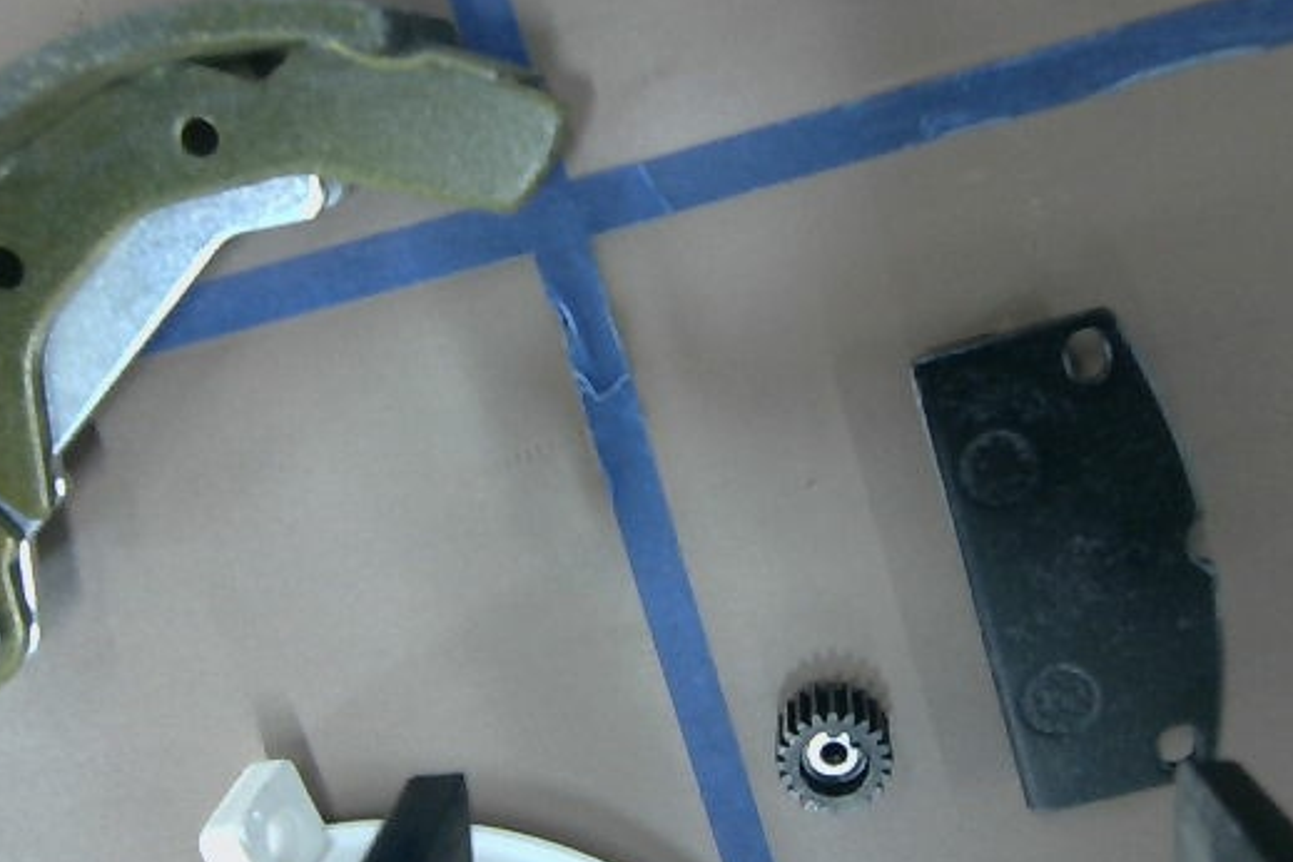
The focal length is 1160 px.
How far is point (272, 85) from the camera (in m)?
0.174
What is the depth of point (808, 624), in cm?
21.8
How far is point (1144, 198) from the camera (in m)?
0.194
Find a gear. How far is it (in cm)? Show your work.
Pixel: (835, 753)
Edges: (833, 683), (833, 810)
Size in pixels = 810 - 683 = 127 px
True size ≈ 2.3 cm
Depth = focal length · true size / size in pixels = 1160 · 2.3 / 127 = 21.0 cm
